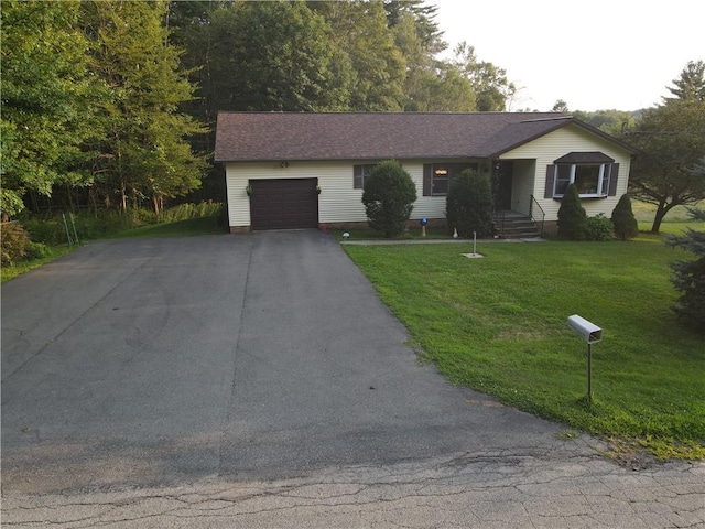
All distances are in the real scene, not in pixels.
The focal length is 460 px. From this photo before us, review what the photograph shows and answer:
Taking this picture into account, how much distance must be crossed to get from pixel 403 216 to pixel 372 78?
21.4m

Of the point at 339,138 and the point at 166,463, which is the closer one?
the point at 166,463

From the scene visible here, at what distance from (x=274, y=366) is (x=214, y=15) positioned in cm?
2721

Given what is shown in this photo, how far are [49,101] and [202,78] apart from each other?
1938 cm

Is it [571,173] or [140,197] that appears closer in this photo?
[571,173]

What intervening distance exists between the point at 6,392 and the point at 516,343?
21.1ft

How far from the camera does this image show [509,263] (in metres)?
11.8

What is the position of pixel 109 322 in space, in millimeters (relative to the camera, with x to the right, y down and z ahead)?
(-4128, 983, 7789)

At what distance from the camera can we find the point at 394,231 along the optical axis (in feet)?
51.8

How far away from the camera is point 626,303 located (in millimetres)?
8477

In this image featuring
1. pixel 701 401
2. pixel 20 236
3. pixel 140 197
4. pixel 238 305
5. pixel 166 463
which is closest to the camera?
pixel 166 463

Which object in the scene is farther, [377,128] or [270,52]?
[270,52]

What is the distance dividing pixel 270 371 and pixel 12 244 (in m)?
10.9

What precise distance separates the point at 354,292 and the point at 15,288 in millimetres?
7565

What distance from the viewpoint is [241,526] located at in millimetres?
3090

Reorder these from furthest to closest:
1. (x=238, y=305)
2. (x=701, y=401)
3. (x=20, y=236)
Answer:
(x=20, y=236) → (x=238, y=305) → (x=701, y=401)

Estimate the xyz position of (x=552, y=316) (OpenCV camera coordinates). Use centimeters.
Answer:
(334, 87, 765)

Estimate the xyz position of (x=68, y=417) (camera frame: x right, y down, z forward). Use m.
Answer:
(-2.88, 1.55, 4.66)

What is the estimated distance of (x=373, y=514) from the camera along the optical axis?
10.5ft

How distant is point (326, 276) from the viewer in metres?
10.7

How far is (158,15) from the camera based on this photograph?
21453mm

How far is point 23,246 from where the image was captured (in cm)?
1287

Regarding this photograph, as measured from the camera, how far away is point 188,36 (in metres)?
26.0
